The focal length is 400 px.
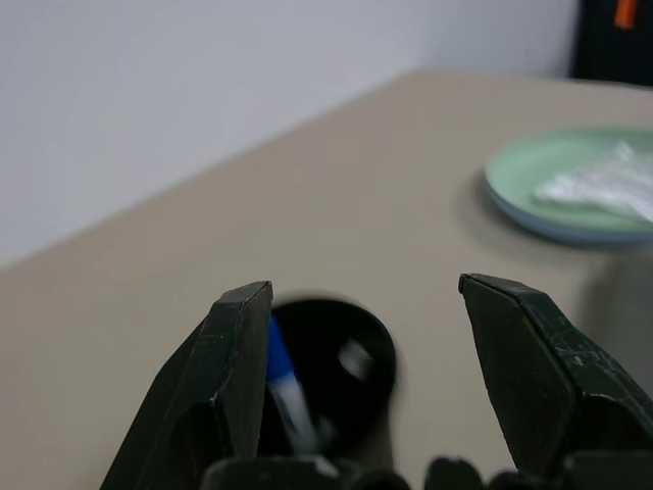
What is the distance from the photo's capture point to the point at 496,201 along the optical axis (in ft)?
1.20

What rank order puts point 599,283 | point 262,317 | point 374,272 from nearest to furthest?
point 262,317, point 599,283, point 374,272

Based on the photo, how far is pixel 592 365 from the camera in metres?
0.06

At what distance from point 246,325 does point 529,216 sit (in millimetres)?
325

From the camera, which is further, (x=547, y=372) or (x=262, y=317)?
(x=262, y=317)

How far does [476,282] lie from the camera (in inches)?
3.83

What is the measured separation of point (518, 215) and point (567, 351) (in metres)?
0.31

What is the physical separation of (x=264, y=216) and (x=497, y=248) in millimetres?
240

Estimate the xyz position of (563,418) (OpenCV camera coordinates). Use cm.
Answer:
(3.8, 2.7, 6.3)

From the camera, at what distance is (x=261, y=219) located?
0.44m

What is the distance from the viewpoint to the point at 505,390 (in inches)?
3.17

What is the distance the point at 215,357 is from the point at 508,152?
16.75 inches

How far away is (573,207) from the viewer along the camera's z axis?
351 millimetres

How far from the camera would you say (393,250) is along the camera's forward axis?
36.0 centimetres

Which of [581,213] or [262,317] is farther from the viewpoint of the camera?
[581,213]

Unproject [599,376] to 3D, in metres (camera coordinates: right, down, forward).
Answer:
(0.042, 0.020, 0.062)

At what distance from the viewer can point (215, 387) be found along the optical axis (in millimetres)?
61
